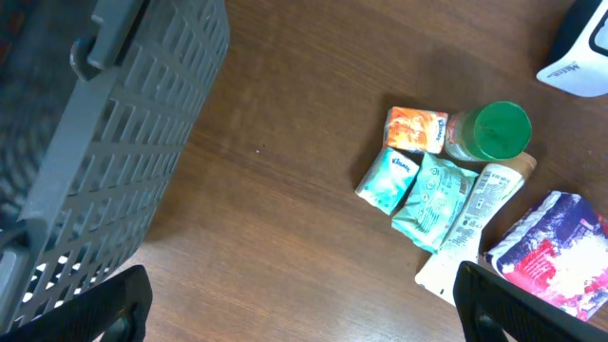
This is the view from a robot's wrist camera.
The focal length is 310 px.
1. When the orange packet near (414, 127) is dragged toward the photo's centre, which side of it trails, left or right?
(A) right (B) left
A
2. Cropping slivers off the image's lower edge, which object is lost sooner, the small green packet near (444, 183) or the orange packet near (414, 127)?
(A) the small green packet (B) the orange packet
A
